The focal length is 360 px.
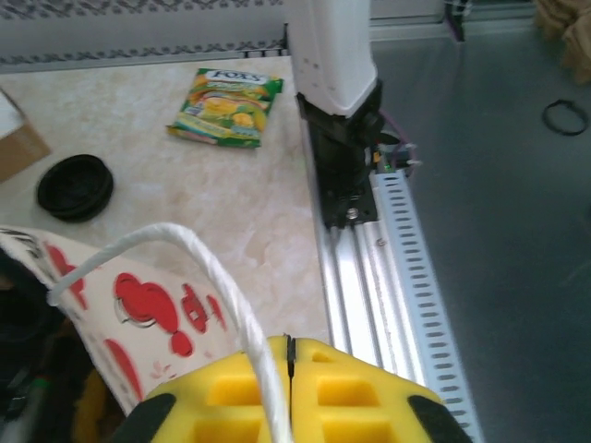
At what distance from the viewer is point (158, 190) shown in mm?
481

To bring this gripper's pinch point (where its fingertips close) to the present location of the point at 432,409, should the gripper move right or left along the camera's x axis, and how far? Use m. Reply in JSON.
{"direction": "right", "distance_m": 0.023}

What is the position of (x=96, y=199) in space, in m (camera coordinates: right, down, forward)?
(-0.236, -0.030, 0.442)

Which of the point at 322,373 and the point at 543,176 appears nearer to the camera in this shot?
the point at 322,373

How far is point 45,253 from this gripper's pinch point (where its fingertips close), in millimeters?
145

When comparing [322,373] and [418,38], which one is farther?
[418,38]

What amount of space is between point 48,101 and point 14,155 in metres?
0.132

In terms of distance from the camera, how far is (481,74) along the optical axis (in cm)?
58.7

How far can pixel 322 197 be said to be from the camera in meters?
0.466

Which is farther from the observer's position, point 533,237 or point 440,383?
point 533,237

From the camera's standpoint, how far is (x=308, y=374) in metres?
0.072

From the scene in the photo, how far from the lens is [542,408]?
0.359 meters

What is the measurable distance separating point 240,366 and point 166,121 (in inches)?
20.81

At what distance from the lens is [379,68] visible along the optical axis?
23.36 inches

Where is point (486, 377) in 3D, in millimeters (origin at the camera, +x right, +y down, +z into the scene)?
(204, 158, 373)

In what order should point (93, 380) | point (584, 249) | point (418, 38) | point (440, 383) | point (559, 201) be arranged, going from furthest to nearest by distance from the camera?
point (418, 38) > point (559, 201) > point (584, 249) > point (440, 383) > point (93, 380)

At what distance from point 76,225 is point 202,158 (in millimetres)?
183

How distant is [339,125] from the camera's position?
0.360 m

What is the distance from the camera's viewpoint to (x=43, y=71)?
603 millimetres

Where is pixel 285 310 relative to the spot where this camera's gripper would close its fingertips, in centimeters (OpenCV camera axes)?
(-0.5, 6.2, 31.1)

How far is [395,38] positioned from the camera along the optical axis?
63.1cm

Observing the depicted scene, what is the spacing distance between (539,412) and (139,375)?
0.381 m

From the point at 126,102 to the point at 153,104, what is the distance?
43mm

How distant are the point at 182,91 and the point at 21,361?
0.489m

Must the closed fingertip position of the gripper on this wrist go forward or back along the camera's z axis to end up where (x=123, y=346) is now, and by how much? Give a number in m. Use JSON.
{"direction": "forward", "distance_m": 0.105}

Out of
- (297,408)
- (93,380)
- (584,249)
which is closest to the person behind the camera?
(297,408)

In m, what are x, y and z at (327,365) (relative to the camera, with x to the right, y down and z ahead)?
(0.008, 0.029, 0.075)
